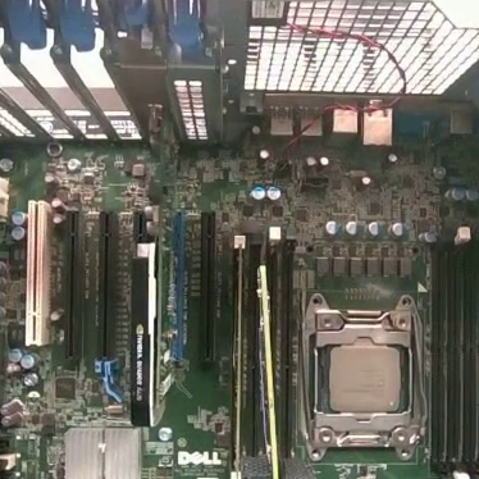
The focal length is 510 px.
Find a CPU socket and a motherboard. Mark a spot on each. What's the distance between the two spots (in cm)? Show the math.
CPU socket: at (363, 384), depth ≈ 30.8 cm
Motherboard: at (137, 263), depth ≈ 24.5 cm
Gap in the image plane ≈ 14.3 cm
Depth gap = 30.8 - 24.5 = 6.3 cm
Straight-line distance = √(gap in the image plane² + depth gap²) = √(14.3² + 6.3²) = 15.6 cm
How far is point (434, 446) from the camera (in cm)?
31.4
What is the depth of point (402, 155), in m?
0.320
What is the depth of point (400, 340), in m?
0.310
